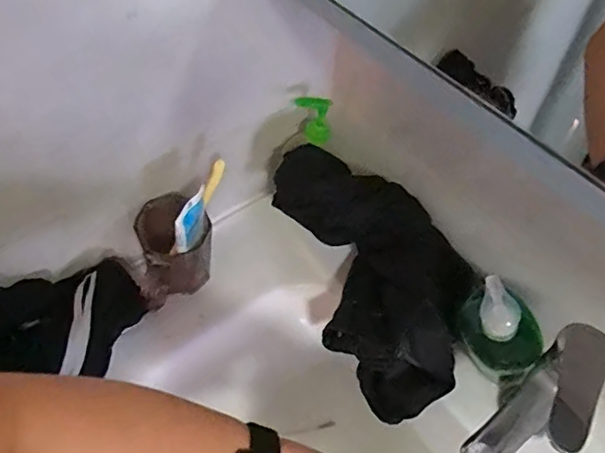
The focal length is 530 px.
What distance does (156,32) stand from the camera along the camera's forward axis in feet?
1.517

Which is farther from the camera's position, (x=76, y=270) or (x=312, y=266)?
(x=312, y=266)

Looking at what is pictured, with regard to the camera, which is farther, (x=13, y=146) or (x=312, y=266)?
(x=312, y=266)

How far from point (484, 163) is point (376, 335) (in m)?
0.207

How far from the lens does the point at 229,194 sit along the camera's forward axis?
0.668 meters

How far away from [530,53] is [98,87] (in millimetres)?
848

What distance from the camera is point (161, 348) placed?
0.589m

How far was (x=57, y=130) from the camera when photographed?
18.15 inches

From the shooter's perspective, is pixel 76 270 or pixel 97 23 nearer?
pixel 97 23

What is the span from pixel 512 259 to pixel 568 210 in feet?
0.248

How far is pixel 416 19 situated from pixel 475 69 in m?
0.183

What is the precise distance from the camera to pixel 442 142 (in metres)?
0.548

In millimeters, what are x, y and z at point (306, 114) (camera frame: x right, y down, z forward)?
(6, -139, 664)

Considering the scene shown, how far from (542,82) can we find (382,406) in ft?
2.609

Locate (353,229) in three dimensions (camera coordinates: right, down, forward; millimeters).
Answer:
(57, 3, 592)

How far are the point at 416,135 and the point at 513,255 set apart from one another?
158mm

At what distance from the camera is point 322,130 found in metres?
0.617

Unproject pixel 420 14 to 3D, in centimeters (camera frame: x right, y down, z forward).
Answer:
(14.9, -26.8, 67.4)

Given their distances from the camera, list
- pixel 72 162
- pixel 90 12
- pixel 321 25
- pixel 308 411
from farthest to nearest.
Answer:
pixel 308 411, pixel 321 25, pixel 72 162, pixel 90 12

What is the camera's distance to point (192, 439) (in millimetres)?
319

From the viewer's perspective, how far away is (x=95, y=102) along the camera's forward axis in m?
0.467

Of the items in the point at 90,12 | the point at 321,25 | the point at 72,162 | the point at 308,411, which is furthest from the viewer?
the point at 308,411

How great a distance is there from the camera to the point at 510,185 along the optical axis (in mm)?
514
